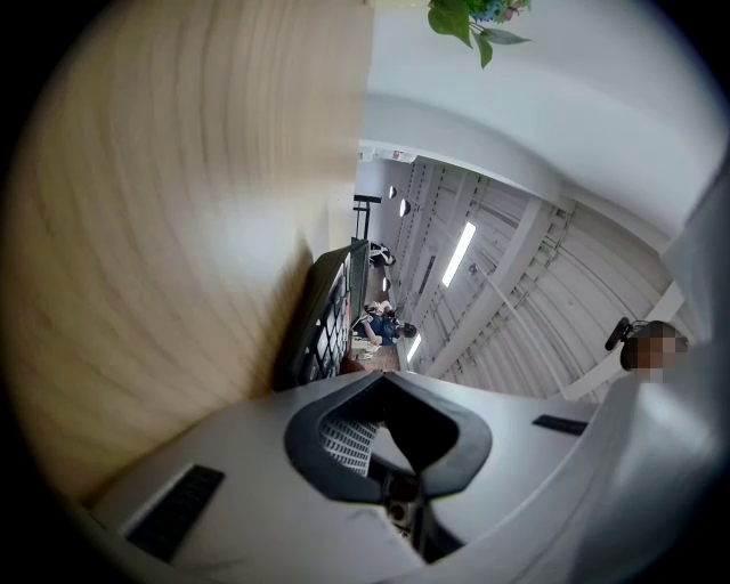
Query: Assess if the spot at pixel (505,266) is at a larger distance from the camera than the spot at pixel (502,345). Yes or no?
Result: no
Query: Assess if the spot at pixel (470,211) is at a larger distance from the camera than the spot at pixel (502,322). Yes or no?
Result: yes
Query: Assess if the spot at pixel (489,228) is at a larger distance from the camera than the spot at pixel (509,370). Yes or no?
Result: yes
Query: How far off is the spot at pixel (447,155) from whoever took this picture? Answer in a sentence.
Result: The spot at pixel (447,155) lies at roughly 0.93 m from the camera.
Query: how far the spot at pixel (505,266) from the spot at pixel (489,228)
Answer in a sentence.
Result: Taking depth into account, the spot at pixel (505,266) and the spot at pixel (489,228) are 1.06 m apart.
